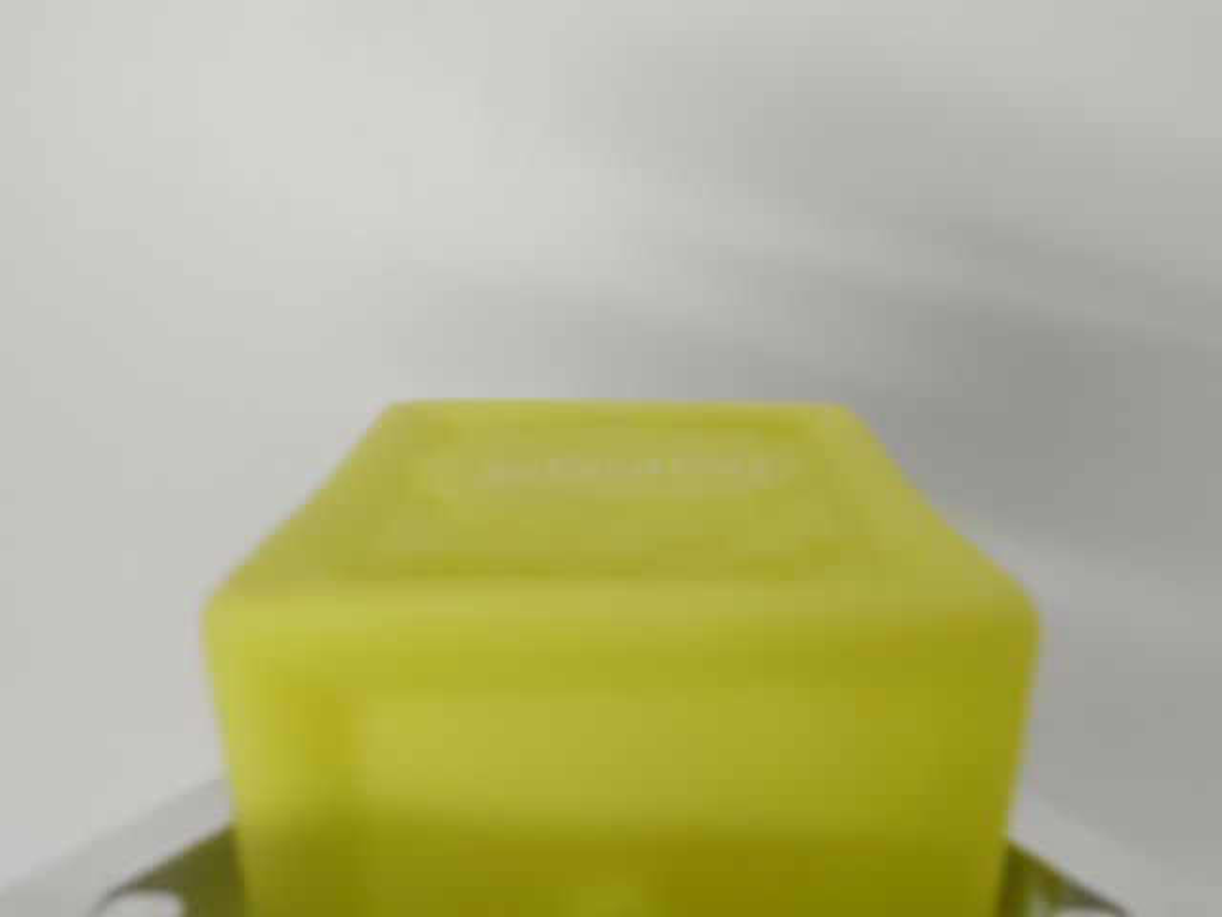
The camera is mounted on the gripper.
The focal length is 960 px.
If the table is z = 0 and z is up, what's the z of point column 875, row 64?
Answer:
0.0 inches
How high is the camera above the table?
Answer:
14.2 inches
